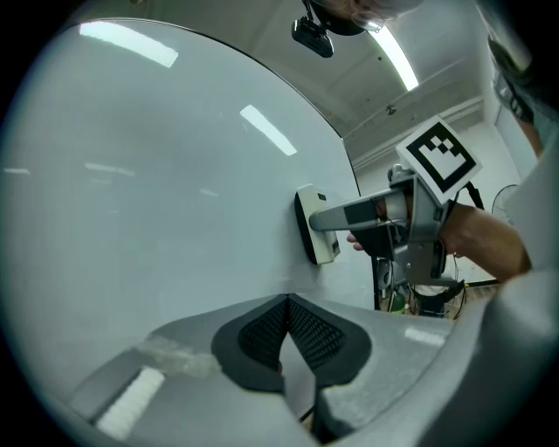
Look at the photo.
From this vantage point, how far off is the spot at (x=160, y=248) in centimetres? Its depth is about 9.8 centimetres.
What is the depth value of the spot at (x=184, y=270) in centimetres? Estimated at 10.9 centimetres.
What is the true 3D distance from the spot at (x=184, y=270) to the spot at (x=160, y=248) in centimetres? Looks like 3.2 centimetres.
